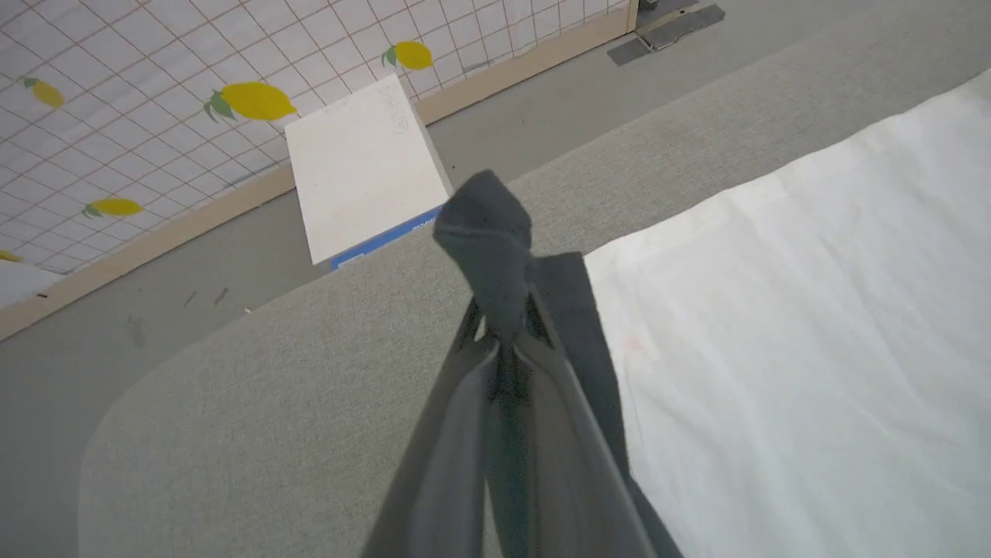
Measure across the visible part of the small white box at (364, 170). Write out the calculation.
Real size ≈ 23.3 cm
Edge pixels: (300, 202), (430, 139)
Size in pixels = √((430 − 300)² + (202 − 139)²) = 144 px
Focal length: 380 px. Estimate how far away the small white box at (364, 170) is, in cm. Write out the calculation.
Depth = focal length × real size / size in pixels = 380 × 23.3 / 144 = 61.5 cm
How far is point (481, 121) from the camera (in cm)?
78.6
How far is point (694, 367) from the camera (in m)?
0.204
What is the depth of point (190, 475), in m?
0.255
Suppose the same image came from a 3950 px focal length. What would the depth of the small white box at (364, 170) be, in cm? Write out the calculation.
Depth = focal length × real size / size in pixels = 3950 × 23.3 / 144 = 639.1 cm
